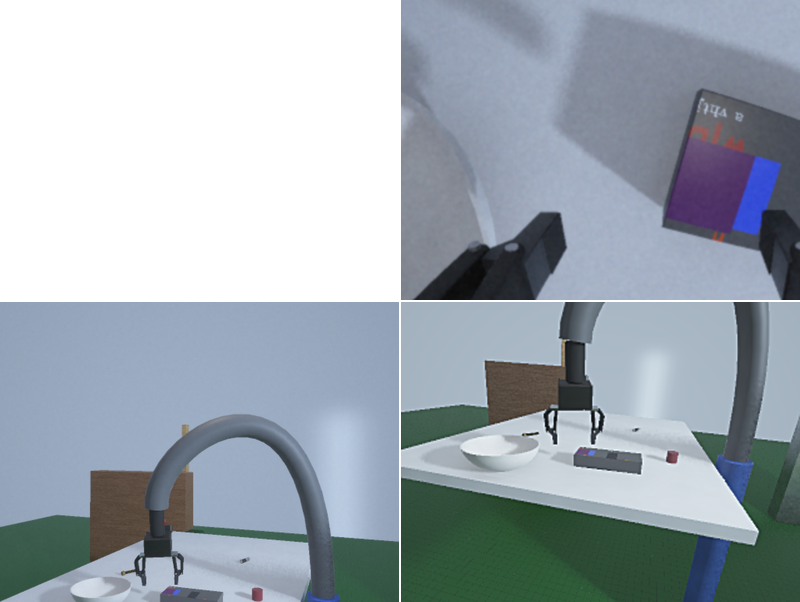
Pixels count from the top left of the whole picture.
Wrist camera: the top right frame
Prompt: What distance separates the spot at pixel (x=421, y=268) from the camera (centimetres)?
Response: 22.1

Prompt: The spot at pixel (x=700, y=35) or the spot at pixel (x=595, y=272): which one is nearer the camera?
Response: spot at pixel (x=700, y=35)

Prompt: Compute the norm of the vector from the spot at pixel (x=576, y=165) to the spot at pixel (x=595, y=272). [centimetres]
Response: 6.5

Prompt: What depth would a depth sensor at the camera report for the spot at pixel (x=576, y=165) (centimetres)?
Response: 19.3

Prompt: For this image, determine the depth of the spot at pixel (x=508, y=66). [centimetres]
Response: 19.5

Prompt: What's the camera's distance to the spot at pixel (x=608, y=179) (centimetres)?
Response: 19.0

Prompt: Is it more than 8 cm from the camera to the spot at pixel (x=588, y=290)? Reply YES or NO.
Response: YES.

